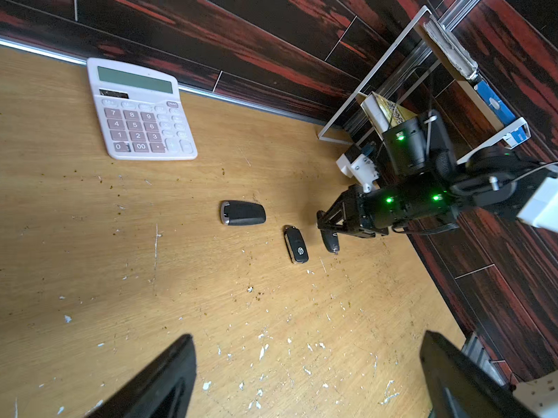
> Estimate the camera's range to pixel <468, 378>. I need it in inches.
2.5 in
> the depth at pixel <158, 16>? I need it in inches.
16.4 in
> Give me the range from the camera to pixel <209, 91>. I need it in inches.
22.3 in
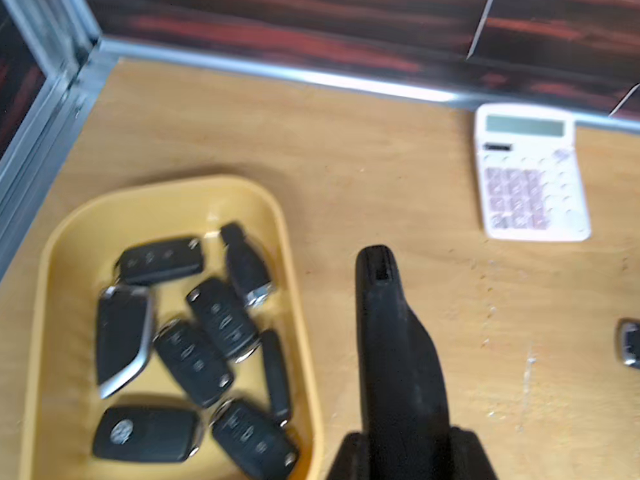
> Estimate the camera's range to pixel <597, 391>. I need it in inches.
14.2 in
> the depth at pixel <83, 345>? I need it in inches.
14.6 in
> Give me the range from the camera to pixel <585, 27>. I need it in inches.
16.9 in
